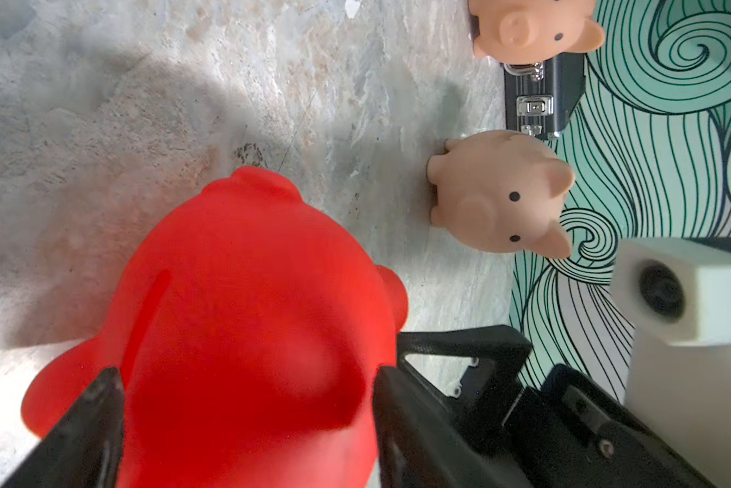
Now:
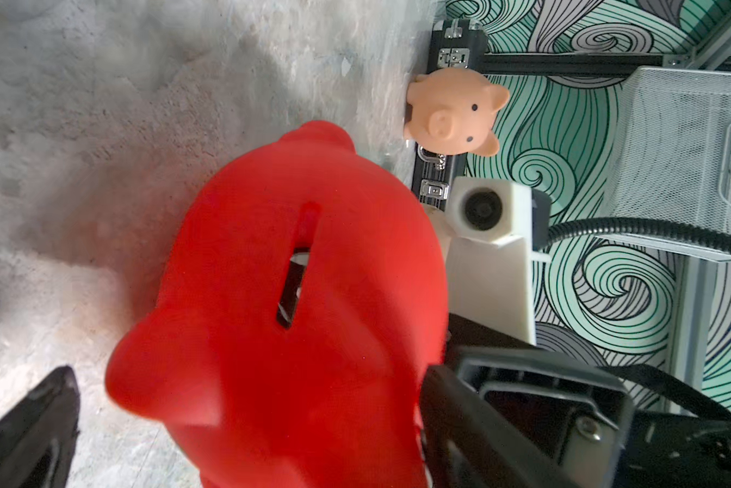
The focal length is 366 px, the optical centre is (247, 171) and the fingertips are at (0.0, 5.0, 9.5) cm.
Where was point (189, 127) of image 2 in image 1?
[146, 130]
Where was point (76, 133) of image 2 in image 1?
[22, 168]
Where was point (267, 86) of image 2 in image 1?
[237, 63]
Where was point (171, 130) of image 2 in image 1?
[126, 139]
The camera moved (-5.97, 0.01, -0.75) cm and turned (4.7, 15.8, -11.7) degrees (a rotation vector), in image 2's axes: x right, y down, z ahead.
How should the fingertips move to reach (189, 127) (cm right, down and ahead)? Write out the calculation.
Same point in image 1: (146, 130)
Lens distortion: small
With the camera's turn undone = (146, 130) rotated by (-4.7, -15.8, 11.7) degrees = (36, 124)
Parallax in x = 36 - 189 = -153 px
Pixels from centre = 36 - 247 = -211 px
Depth = (focal length * move right - pixels from centre * move ahead) / parallax = (366 * (-5.97) - (-211) * (-0.75)) / (-153) = (-2185.02 - 158.25) / (-153) = -2343.27 / (-153) = 15.3 cm
Right of the camera: about -2.4 cm
Down from the camera: about -1.7 cm
From the fingertips = (right, down, depth) - fingertips = (-2.4, -1.7, 15.3) - (0.0, 5.0, 9.5) = (-2.4, -6.7, 5.8) cm
Between the fingers? no
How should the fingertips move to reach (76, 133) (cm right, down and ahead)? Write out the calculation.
Same point in image 1: (22, 168)
Lens distortion: small
With the camera's turn undone = (22, 168) rotated by (-4.7, -15.8, 11.7) degrees = (-145, 132)
Parallax in x = -145 - 76 = -221 px
Pixels from centre = -145 - 247 = -392 px
Depth = (focal length * move right - pixels from centre * move ahead) / parallax = (366 * (-5.97) - (-392) * (-0.75)) / (-221) = (-2185.02 - 294) / (-221) = -2479.02 / (-221) = 11.2 cm
Right of the camera = (x - centre x) * depth / focal length = (76 - 247) * 11.2 / 366 = -5.2 cm
Down from the camera = (y - centre y) * depth / focal length = (133 - 171) * 11.2 / 366 = -1.2 cm
From the fingertips = (right, down, depth) - fingertips = (-5.2, -1.2, 11.2) - (0.0, 5.0, 9.5) = (-5.2, -6.2, 1.7) cm
Between the fingers? no
